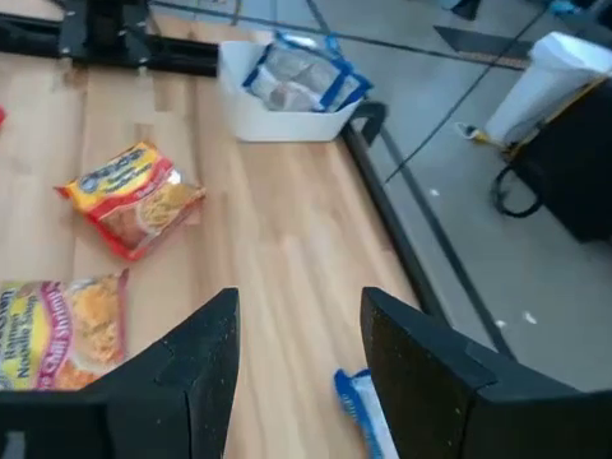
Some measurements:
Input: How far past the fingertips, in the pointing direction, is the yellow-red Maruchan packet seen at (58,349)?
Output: 6.8 inches.
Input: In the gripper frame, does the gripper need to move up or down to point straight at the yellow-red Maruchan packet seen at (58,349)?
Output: Down.
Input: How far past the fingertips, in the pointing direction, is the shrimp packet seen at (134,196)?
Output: 13.1 inches.
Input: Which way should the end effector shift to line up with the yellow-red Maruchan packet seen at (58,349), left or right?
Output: Left.
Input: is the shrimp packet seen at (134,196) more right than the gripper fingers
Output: No.
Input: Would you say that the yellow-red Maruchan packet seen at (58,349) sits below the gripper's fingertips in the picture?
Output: Yes.
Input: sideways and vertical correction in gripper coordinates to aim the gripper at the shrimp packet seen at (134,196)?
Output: Left by 6.0 inches, then down by 2.5 inches.
